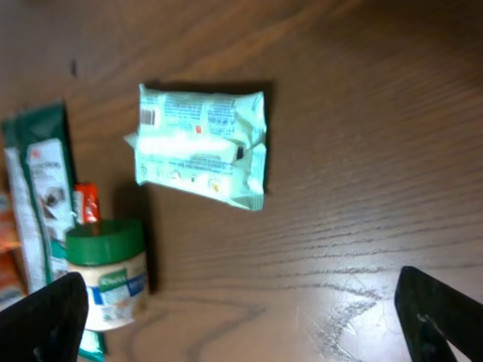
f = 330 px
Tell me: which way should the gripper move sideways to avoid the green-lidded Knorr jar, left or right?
Right.
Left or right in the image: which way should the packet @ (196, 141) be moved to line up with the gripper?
Right.
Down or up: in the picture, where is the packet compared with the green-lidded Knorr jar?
Up.
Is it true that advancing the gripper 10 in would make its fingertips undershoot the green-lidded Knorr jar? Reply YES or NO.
NO.
